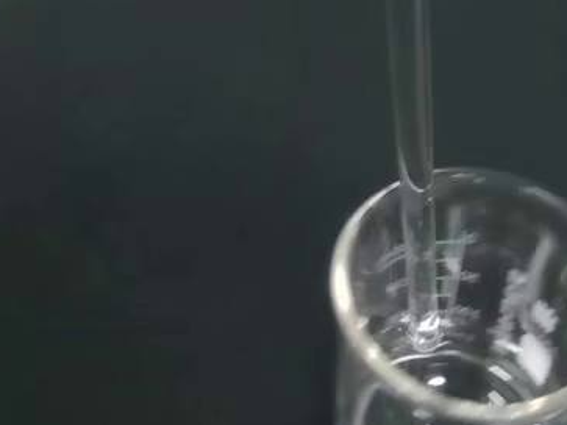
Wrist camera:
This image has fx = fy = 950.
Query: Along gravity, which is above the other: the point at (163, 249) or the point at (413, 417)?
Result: the point at (413, 417)
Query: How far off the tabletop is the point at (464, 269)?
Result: 5.9 cm
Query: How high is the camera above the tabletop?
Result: 28.7 cm
